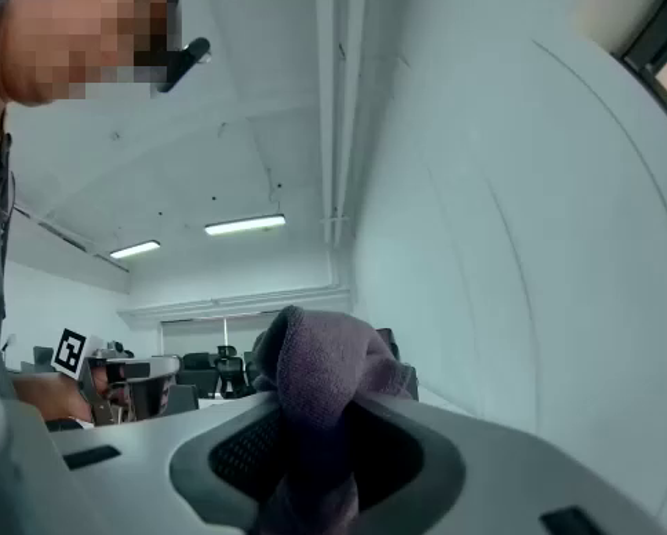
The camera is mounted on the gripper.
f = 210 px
The depth of the cloth @ (x=320, y=353) is 0.09 meters.
Seen from the camera, the spot at pixel (x=294, y=213) lies at a depth of 3.49 meters.
Relative to the camera, the spot at pixel (x=347, y=179) sits at a depth of 2.76 meters.
Measured in 3D, the distance from the spot at pixel (x=469, y=272) to the cloth @ (x=320, y=353) is 0.96 meters.
Comparing the spot at pixel (x=236, y=313) with the spot at pixel (x=469, y=272), the nearer to the camera is the spot at pixel (x=469, y=272).
From the lens, the spot at pixel (x=374, y=254) is about 2.46 meters away.
Comparing how far the spot at pixel (x=287, y=246) and the spot at pixel (x=485, y=276) are from the camera, the farther is the spot at pixel (x=287, y=246).
